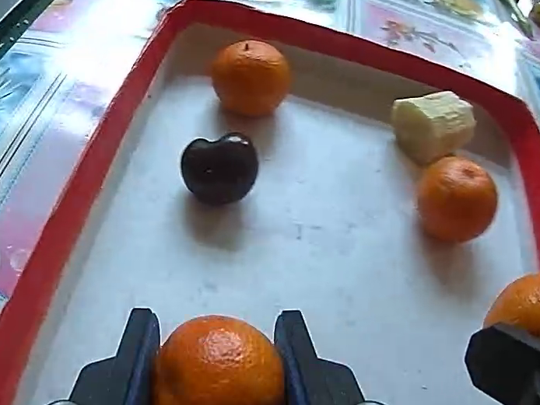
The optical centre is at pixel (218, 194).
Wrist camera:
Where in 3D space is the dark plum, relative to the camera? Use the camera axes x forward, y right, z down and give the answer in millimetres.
178, 1, -12
